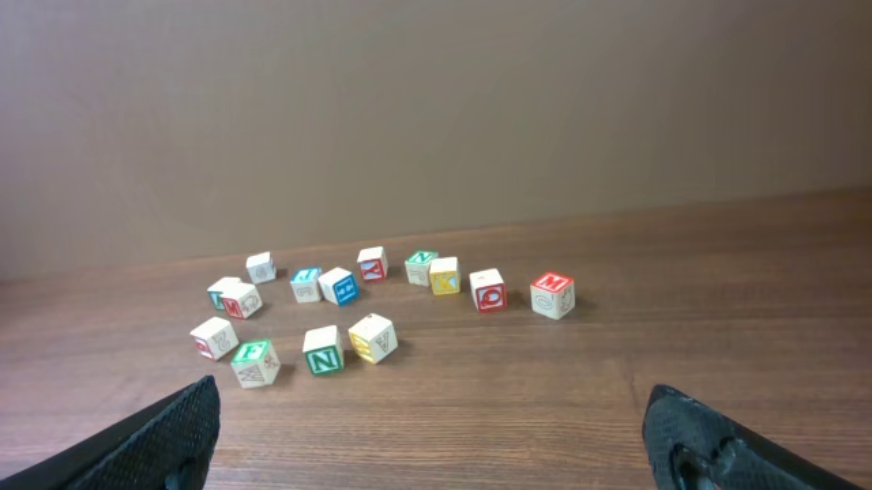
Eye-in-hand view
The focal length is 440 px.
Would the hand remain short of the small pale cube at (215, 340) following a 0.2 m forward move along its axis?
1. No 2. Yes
2
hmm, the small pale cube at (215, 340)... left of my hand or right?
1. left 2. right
1
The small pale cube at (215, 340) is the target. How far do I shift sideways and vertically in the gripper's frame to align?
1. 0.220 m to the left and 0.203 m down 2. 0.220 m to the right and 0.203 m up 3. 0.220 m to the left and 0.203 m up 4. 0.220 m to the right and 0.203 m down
1
